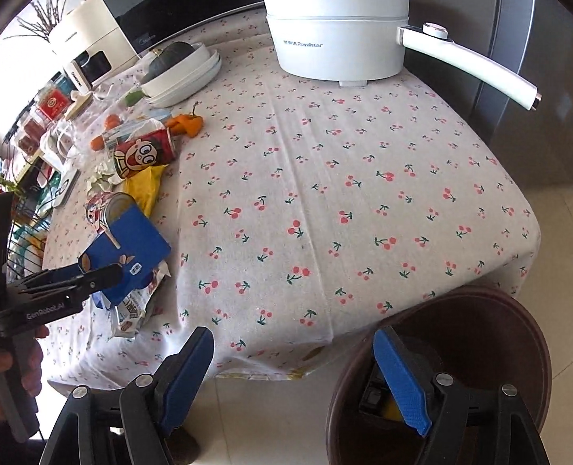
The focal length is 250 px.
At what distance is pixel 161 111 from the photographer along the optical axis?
1.133 ft

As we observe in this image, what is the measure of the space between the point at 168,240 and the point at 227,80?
0.33m

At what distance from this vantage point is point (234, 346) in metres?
0.17

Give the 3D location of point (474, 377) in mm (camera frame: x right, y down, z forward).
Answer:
(296, 215, 256)

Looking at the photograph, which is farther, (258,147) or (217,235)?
(258,147)

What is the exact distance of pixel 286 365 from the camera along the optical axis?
0.841 feet

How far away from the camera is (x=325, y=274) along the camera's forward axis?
18.5cm

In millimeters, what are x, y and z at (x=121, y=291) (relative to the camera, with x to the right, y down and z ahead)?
(-161, 51, 198)

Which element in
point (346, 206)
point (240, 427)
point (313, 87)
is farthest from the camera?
point (240, 427)

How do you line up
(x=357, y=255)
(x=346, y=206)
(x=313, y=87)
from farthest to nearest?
1. (x=313, y=87)
2. (x=346, y=206)
3. (x=357, y=255)

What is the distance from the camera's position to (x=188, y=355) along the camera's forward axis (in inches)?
3.29

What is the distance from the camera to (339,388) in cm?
17.2

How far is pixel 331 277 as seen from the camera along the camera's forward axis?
0.18 metres

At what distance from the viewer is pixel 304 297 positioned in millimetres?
178

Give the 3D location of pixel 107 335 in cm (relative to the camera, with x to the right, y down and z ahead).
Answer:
(-20.4, 10.8, 21.0)

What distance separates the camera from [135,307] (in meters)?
0.21

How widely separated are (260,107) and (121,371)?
389 millimetres

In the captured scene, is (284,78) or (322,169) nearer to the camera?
(322,169)

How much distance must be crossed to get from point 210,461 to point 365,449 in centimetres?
39.6

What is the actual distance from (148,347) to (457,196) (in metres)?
0.34

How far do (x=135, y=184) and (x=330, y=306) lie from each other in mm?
299

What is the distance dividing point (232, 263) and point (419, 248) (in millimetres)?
155

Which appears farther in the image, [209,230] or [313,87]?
[313,87]
